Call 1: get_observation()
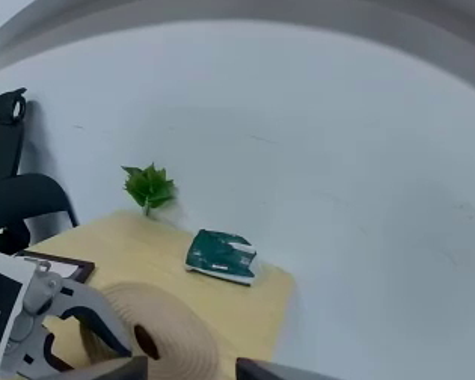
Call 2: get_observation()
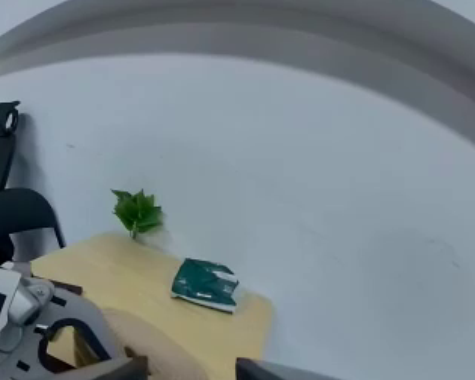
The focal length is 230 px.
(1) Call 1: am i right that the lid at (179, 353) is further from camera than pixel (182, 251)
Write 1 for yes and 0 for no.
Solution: 0
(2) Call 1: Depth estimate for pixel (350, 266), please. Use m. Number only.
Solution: 0.547
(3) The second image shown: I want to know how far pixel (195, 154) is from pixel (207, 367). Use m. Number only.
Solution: 0.534
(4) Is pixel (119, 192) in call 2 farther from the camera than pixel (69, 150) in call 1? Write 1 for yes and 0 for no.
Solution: 0
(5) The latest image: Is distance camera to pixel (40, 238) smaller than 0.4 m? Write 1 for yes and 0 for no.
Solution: 0
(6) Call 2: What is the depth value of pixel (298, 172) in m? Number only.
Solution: 0.575
